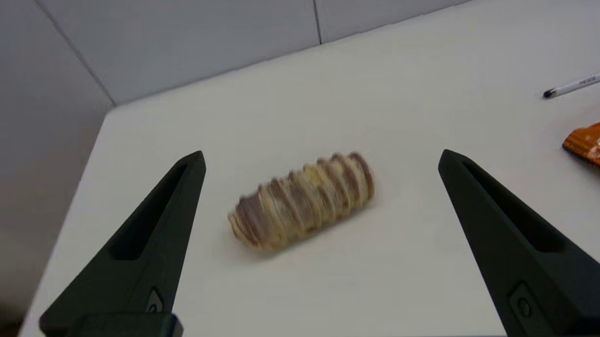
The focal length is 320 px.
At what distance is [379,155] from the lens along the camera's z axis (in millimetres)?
369

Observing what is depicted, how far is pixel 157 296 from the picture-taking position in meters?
0.076

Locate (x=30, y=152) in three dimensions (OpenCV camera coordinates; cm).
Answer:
(-51.1, -3.0, 59.6)

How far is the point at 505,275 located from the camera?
0.082m

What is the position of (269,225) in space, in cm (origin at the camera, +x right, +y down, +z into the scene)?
(-2.8, 5.2, 28.6)

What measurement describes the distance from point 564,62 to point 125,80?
674 mm

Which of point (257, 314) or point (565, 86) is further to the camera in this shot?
point (565, 86)

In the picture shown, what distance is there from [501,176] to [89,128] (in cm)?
66.7

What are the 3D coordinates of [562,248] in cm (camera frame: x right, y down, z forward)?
(6.3, 1.9, 7.4)

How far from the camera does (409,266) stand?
0.271 meters

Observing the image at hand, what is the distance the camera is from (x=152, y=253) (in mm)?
75

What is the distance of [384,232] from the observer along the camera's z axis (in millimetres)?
298

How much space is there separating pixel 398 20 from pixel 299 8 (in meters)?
0.197

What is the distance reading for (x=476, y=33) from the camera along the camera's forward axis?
1.706 ft

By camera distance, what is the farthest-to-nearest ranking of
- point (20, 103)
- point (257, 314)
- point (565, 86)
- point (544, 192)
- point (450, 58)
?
point (20, 103) > point (450, 58) > point (565, 86) > point (544, 192) > point (257, 314)

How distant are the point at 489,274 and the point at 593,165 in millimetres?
316

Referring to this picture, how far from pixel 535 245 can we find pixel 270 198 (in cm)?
23.6

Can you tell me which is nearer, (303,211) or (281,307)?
(281,307)

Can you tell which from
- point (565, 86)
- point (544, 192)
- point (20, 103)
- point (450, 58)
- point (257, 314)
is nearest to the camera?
point (257, 314)

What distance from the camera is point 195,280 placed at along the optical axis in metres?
0.301

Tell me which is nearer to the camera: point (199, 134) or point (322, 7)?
point (199, 134)

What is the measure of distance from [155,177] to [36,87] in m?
0.303

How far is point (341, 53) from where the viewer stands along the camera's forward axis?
55.7cm
